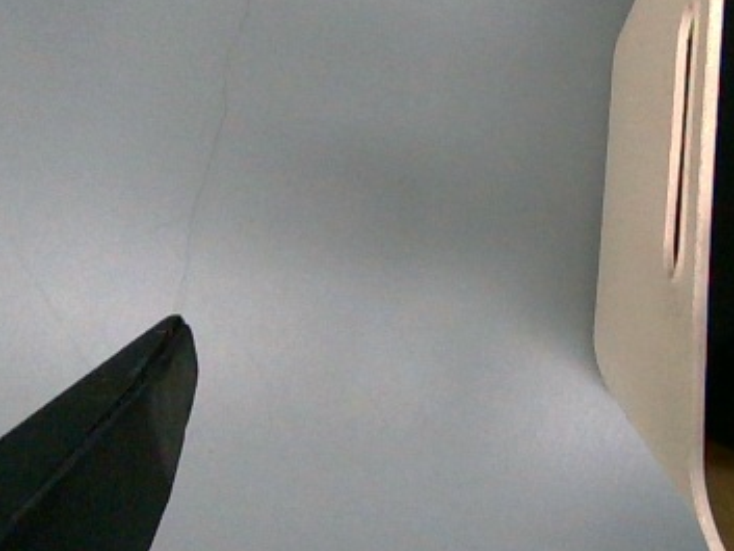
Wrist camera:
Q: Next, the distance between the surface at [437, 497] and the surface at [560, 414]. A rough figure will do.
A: 7 centimetres.
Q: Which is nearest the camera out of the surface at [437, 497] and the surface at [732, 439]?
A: The surface at [732, 439].
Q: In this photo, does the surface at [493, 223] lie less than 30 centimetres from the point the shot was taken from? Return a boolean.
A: False
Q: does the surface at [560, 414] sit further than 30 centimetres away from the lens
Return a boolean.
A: True
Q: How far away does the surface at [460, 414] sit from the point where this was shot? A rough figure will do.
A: 40 centimetres.
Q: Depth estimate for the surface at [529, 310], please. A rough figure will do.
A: 40 centimetres.
